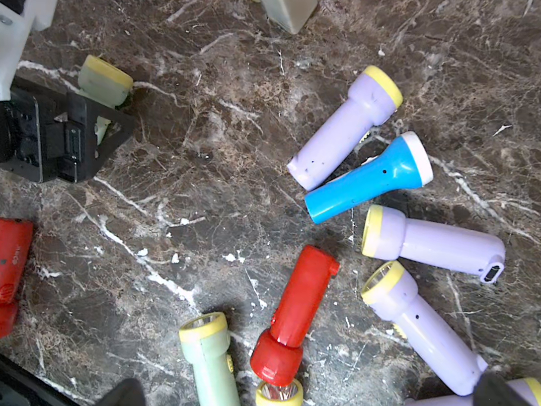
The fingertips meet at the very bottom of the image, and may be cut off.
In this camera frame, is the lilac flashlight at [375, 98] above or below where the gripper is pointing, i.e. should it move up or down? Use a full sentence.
In my own camera frame, to point at the lilac flashlight at [375, 98] I have to go up.
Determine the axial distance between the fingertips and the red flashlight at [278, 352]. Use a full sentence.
Looking down the gripper's axis, the fingertips are behind the red flashlight at [278, 352] by 6.2 inches.
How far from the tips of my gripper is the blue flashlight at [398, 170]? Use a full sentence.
The blue flashlight at [398, 170] lies roughly 9.0 inches from the fingertips.
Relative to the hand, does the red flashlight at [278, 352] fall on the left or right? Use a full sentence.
With respect to the fingers, the red flashlight at [278, 352] is located on the left.
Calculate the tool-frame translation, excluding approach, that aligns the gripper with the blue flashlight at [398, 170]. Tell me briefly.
It's 3.0 inches to the right and 0.8 inches down.
